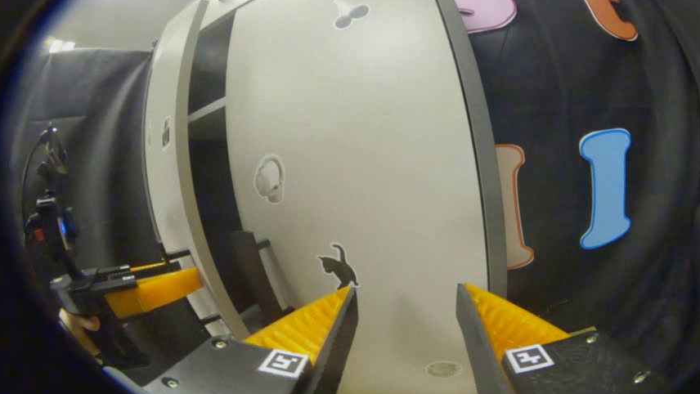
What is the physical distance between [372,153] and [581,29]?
58.3 centimetres

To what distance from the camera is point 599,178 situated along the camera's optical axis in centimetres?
33.9

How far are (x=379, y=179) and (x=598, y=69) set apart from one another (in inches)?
21.46

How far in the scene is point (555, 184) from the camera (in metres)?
0.384

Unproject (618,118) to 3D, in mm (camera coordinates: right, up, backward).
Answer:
(530, 175, -290)

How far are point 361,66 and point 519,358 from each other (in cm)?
23.2

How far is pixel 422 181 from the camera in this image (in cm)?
18.7

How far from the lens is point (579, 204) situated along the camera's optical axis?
368 millimetres

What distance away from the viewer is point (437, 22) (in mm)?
158

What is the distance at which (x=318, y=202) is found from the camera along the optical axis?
0.228 meters

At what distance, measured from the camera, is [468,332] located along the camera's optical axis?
0.337ft

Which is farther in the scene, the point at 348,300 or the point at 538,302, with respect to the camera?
the point at 538,302

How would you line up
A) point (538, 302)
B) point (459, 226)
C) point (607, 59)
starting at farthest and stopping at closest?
point (538, 302) → point (607, 59) → point (459, 226)

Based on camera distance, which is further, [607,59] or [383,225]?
[607,59]

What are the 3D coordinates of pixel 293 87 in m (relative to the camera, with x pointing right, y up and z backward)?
(-0.057, 0.112, -0.221)

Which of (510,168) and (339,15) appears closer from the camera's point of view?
(339,15)

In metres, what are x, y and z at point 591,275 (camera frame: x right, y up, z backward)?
(0.529, -0.222, -0.378)

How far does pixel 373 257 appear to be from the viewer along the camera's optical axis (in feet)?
0.709

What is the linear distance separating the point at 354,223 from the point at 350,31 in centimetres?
19.2

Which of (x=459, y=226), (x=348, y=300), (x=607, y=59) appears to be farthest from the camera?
(x=607, y=59)

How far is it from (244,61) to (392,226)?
25.5cm

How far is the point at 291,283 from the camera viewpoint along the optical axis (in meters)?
0.262

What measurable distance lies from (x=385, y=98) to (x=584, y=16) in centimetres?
59.0
